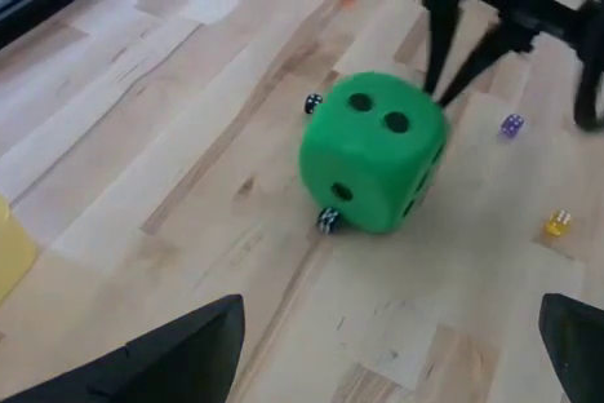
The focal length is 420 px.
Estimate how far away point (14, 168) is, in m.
0.31
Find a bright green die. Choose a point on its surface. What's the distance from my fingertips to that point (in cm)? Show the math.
Where the fingertips would meet: at (396, 309), depth: about 11.0 cm
Bright green die: at (377, 128), depth: about 25.7 cm
Forward = object depth - fingertip depth = 25.7 - 11.0 = 14.7 cm
Right of the fingertips: about 0.2 cm
Down from the fingertips: about -8.5 cm
Straight-line distance = sqrt(forward^2 + right^2 + down^2) = sqrt(14.7^2 + 0.2^2 + (-8.5)^2) = 17.0 cm
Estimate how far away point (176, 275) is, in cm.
28.1
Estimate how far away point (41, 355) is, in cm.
24.8
